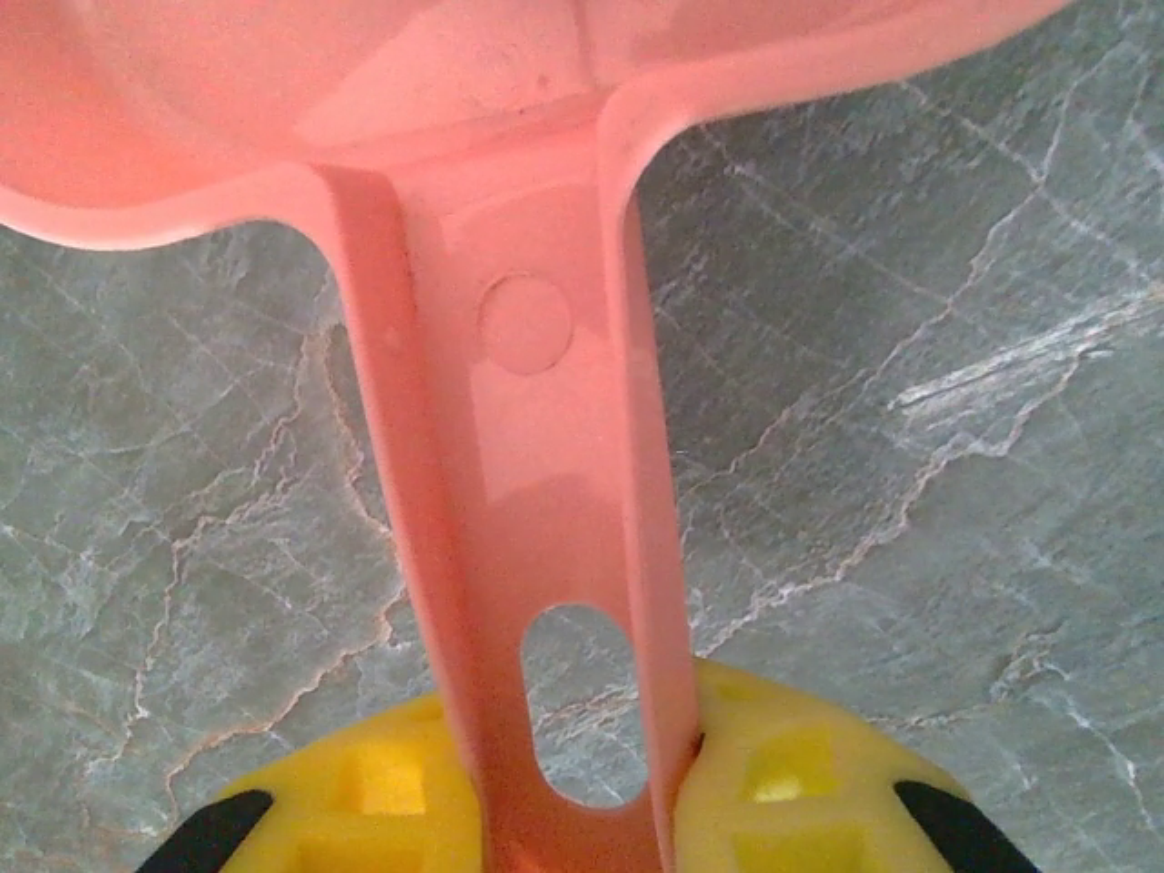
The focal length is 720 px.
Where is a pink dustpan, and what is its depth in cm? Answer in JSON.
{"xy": [333, 100], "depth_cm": 9.1}
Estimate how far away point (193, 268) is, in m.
0.111
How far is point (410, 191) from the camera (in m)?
0.067
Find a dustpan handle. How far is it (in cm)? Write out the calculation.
Position in the image: (491, 271)
Opposite edges: (397, 536), (672, 491)
Span in pixels = √((672 − 397)² + (536 − 491)²) = 279 px
Real span ≈ 2.5 cm
Distance = focal length × real span ÷ span in pixels = 720 × 2.5 ÷ 279 = 6.5 cm
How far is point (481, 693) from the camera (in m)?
0.075
